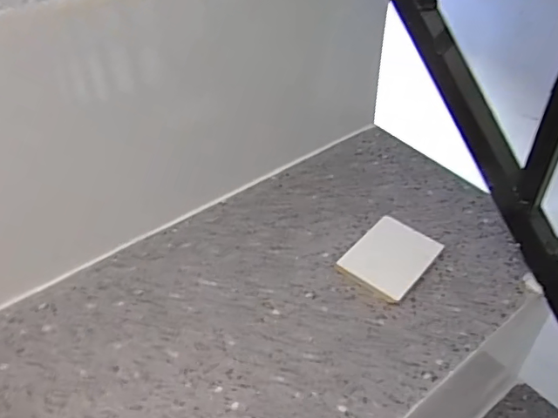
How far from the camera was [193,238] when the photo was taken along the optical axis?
20.16 inches

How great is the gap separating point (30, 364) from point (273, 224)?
234 millimetres

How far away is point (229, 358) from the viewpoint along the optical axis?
420 millimetres

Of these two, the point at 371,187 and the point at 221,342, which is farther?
the point at 371,187

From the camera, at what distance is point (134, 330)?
1.442ft

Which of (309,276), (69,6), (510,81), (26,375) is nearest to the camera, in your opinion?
(69,6)

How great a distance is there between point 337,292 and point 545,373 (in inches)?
13.82

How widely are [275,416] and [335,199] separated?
239 mm

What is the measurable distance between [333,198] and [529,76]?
9.51 inches

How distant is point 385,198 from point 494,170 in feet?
0.429

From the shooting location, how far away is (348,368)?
41.2 centimetres

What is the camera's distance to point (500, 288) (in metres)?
0.469

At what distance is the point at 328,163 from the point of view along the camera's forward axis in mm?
595

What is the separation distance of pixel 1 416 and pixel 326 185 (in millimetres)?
347

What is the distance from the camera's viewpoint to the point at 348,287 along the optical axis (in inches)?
18.44

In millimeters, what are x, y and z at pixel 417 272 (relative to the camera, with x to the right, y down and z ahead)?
(123, 56, 474)

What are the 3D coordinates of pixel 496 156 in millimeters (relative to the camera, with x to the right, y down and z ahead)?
(183, -44, 444)

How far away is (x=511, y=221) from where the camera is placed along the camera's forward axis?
17.89 inches

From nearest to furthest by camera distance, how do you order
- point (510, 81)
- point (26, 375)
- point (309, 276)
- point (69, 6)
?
point (69, 6) < point (26, 375) < point (309, 276) < point (510, 81)

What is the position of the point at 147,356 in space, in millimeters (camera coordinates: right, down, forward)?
(-100, 114, 423)

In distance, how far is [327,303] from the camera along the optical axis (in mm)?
457

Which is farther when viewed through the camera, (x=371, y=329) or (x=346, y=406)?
(x=371, y=329)

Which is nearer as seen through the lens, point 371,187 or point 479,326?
point 479,326
